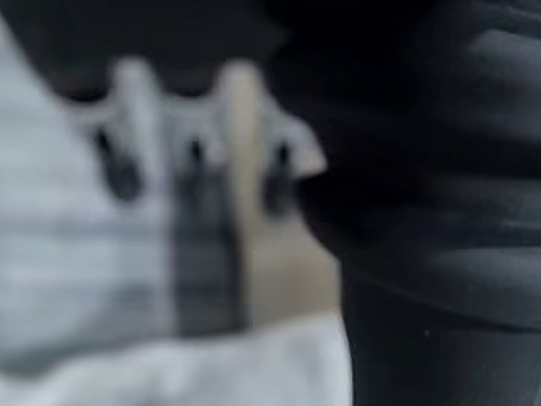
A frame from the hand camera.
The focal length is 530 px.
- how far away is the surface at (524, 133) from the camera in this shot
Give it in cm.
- 5.8 cm
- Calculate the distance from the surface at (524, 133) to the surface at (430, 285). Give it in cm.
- 2.0 cm
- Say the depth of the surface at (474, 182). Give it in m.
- 0.063 m
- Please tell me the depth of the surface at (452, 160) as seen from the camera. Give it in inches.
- 2.5 in
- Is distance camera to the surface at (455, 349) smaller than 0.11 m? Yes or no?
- yes
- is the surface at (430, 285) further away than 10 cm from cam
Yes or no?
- no
